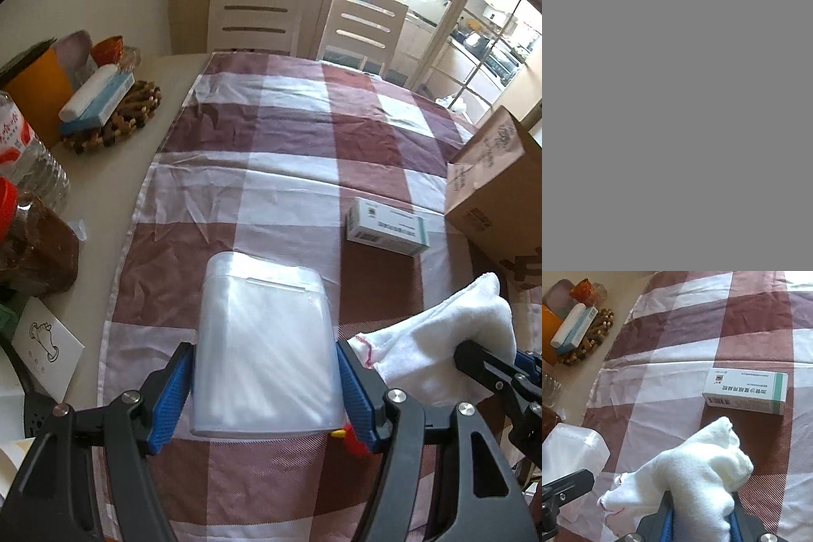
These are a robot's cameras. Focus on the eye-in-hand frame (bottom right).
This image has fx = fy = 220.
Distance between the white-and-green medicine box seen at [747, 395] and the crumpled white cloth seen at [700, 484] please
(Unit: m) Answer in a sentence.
They're about 0.152m apart.
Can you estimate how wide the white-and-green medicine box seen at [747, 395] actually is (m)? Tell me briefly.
0.046m
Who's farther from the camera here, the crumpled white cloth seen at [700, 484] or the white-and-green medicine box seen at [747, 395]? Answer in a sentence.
It's the white-and-green medicine box.
